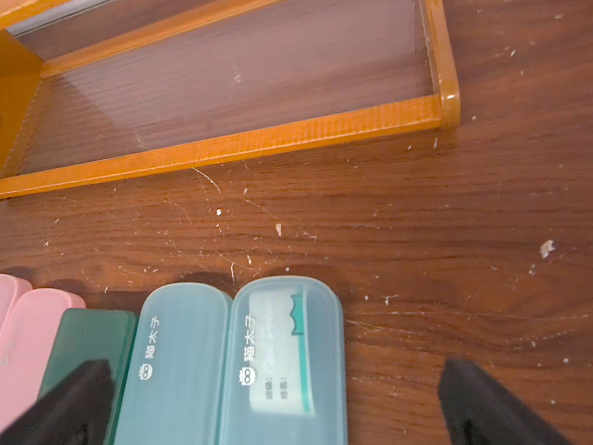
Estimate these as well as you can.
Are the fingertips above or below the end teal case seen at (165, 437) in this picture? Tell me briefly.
In the picture, the fingertips are above the end teal case seen at (165, 437).
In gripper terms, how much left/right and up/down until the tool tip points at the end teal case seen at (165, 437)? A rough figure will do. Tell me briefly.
Jog 2 in to the left and 6 in down.
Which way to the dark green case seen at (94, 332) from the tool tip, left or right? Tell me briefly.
Left, as far as I can tell.
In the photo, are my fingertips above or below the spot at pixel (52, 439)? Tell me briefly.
The fingertips appear above the spot at pixel (52, 439) in the photo.
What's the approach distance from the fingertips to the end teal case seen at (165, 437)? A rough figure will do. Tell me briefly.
Approx. 3 in.
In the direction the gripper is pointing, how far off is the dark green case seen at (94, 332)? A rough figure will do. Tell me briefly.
I'd say 5 in.
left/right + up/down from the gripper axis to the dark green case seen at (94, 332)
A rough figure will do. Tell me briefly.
You'd move 5 in to the left and 5 in down.
